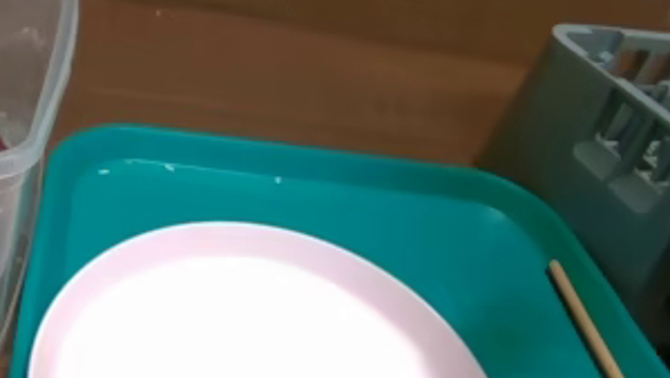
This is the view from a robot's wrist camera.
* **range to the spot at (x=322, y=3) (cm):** 62.2
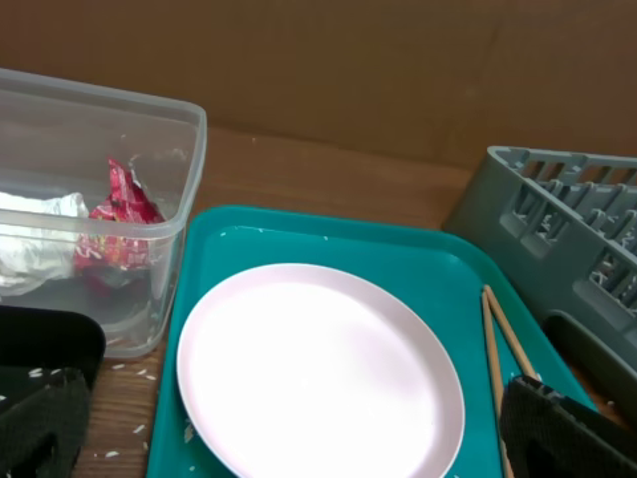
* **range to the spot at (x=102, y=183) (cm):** 38.0
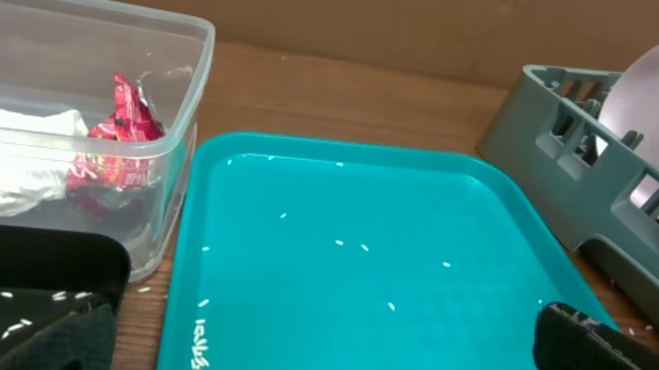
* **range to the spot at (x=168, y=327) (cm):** 24.5
